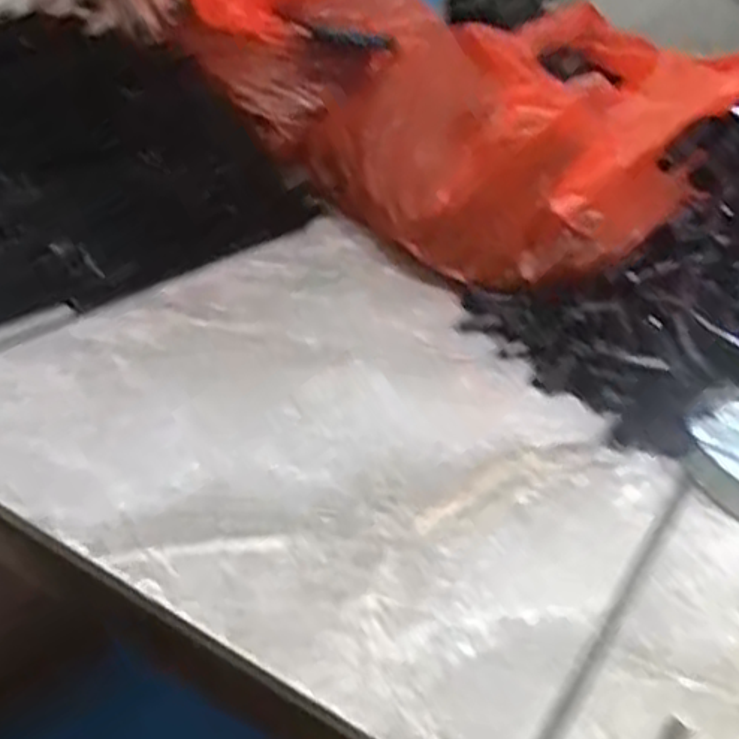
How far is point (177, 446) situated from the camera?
1.824 feet

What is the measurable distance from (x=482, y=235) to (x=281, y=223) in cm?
16.2

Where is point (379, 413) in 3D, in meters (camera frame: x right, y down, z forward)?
(0.006, 0.028, 0.610)

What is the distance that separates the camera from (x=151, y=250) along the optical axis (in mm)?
709

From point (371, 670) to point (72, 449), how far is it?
0.216m

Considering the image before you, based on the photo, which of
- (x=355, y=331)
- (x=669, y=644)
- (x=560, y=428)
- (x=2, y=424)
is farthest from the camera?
(x=355, y=331)

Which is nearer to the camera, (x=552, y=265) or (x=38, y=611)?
(x=552, y=265)

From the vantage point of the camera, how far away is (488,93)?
765 millimetres

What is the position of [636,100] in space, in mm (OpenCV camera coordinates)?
(181, -182, 673)

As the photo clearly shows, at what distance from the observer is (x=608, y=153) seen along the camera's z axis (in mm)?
687

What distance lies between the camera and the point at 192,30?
0.824m

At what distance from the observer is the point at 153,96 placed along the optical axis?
30.07 inches

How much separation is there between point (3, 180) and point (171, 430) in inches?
9.29

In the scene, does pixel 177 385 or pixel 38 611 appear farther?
pixel 38 611

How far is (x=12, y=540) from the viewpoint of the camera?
589mm

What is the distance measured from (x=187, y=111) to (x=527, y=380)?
347 millimetres

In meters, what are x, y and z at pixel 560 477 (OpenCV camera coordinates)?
(0.113, 0.065, 0.583)

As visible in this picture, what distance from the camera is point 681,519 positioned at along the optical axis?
561mm

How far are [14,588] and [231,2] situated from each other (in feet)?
1.956

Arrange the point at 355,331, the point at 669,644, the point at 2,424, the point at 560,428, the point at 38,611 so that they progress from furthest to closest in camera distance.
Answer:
the point at 38,611, the point at 355,331, the point at 560,428, the point at 2,424, the point at 669,644

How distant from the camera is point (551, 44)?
912 mm

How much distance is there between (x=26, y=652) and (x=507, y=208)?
2.220 feet

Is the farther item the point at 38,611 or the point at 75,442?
the point at 38,611
